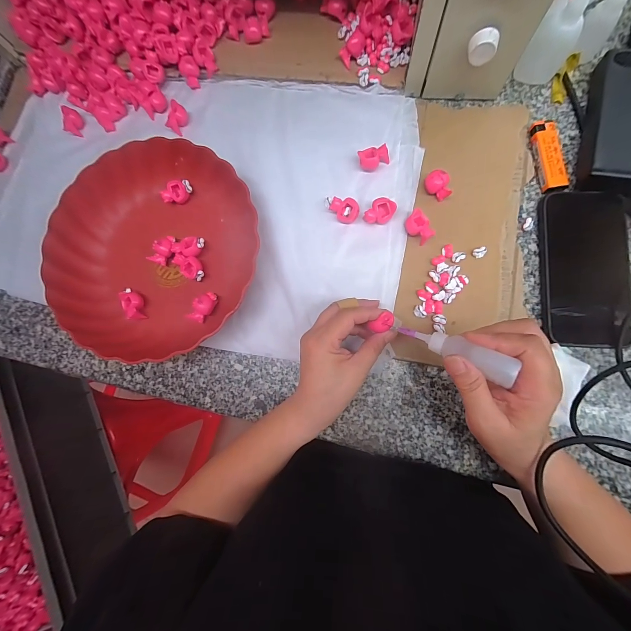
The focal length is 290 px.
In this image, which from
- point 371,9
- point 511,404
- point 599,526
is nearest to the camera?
point 511,404

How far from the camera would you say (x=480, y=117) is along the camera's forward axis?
337 millimetres

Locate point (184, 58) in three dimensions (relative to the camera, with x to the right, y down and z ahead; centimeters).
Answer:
(-16.3, -32.1, 35.7)

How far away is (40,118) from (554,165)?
2.186ft

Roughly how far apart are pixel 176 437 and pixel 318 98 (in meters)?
0.85

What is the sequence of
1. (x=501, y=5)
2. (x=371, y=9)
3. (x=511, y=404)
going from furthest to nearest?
(x=371, y=9) → (x=501, y=5) → (x=511, y=404)

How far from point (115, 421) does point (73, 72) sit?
61.4cm

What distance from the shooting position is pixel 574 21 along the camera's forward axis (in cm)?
27.9

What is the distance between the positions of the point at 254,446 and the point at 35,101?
1.839 feet

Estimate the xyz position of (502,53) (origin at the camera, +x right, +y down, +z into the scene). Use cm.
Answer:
(19.0, -26.7, 29.2)

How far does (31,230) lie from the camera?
402mm

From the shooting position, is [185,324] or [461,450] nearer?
[461,450]

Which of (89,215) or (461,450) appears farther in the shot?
(89,215)

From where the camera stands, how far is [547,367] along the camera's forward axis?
0.19 meters

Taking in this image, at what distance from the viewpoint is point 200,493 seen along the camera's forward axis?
0.927ft

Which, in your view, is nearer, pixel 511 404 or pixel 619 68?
pixel 511 404

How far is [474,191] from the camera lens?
32.5 centimetres

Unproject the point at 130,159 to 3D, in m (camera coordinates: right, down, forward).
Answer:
(-0.220, -0.185, 0.340)

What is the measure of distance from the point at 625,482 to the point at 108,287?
59.4 centimetres

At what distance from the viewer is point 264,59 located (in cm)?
36.7

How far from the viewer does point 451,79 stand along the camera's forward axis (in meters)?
0.32

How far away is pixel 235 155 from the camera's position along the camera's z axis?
0.36m

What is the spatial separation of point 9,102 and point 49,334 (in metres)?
0.36
